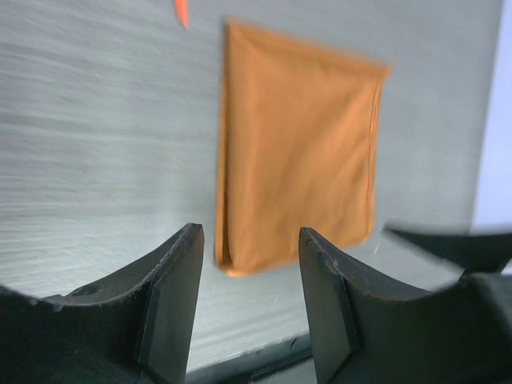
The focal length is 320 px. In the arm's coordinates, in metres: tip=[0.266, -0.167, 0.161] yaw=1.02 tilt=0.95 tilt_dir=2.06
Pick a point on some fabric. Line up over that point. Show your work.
Fabric: at (298, 135)
Where the gripper would land: (150, 201)
Offset right in the picture: about 0.166 m
Offset up in the picture: about 0.064 m
Picture right, in the arm's axes = (cos(yaw), sin(yaw)) = (cos(1.02), sin(1.02)) = (0.523, 0.852)
Picture up, in the arm's axes = (-sin(yaw), cos(yaw)) = (-0.852, 0.523)
Move = offset right * picture right + offset up * picture up = 0.166 * (0.523, 0.852) + 0.064 * (-0.852, 0.523) = (0.032, 0.175) m
Goal = tip + move = (0.266, -0.167) + (0.032, 0.175) = (0.298, 0.008) m
Length of the move = sqrt(0.032^2 + 0.175^2) = 0.178 m
Lined up to begin with (within 0.02 m)? 0.178 >= 0.02, so no
